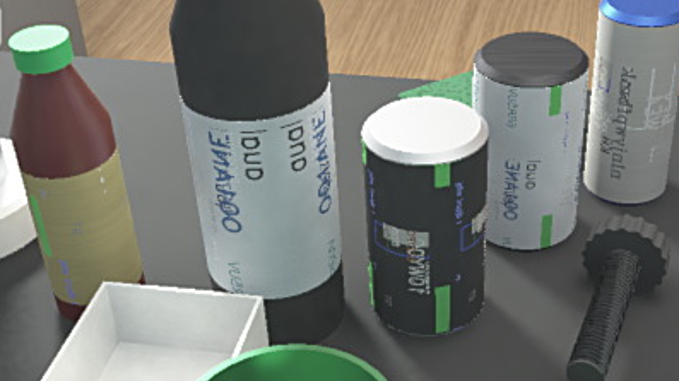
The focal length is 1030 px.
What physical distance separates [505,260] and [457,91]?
161mm

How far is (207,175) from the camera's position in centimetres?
52.4

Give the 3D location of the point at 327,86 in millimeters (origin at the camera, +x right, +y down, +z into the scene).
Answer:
(-6, -52, 519)

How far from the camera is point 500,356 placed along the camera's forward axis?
1.856ft

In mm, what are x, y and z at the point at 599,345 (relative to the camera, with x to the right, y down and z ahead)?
(132, 79, 523)

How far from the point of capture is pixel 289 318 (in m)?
0.565

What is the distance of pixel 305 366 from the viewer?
431 mm

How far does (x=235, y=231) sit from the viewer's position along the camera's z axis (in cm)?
53.5

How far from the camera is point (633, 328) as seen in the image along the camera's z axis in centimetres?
57.8

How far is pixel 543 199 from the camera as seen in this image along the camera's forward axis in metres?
0.616

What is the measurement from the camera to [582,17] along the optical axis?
271.3cm

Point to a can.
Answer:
(426, 214)

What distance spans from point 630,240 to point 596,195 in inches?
4.12
